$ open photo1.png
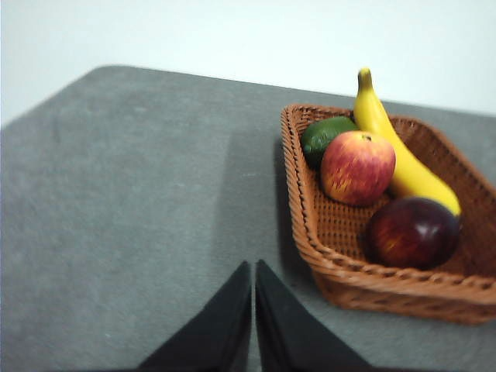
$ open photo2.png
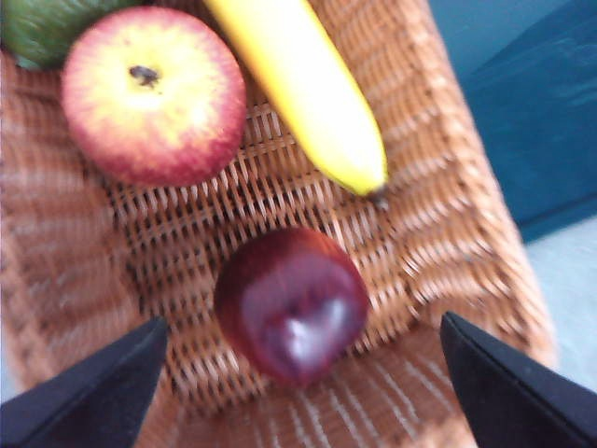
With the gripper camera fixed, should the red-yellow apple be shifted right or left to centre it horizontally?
right
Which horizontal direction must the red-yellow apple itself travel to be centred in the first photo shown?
left
